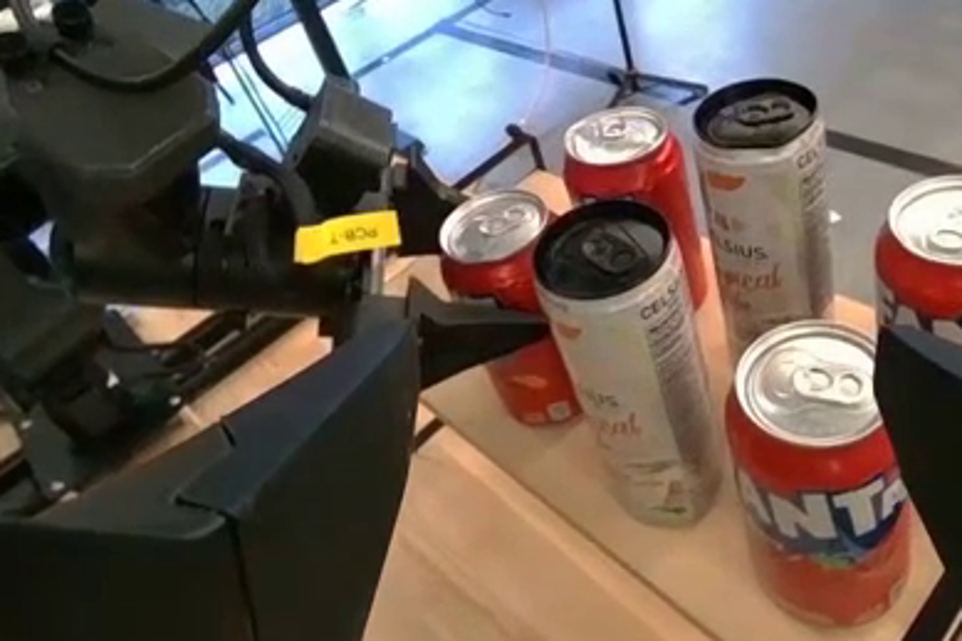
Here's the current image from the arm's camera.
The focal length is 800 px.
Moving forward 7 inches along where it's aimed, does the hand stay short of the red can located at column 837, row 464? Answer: No
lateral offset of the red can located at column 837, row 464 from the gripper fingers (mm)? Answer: Right 68 millimetres
